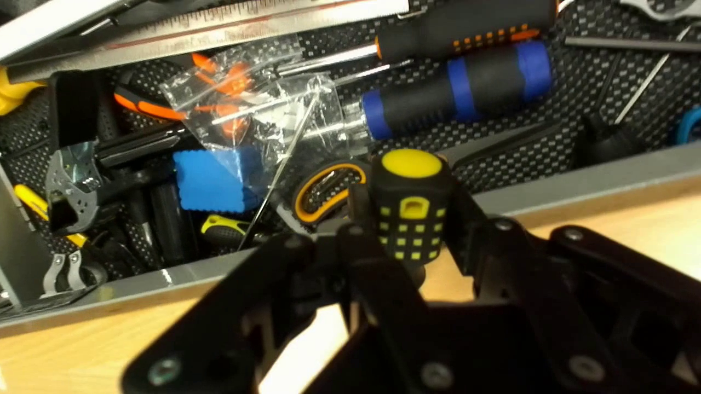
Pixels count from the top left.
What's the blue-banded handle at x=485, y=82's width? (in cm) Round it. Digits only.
4

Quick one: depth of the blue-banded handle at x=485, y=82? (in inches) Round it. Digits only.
10

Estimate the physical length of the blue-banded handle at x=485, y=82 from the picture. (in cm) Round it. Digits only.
11

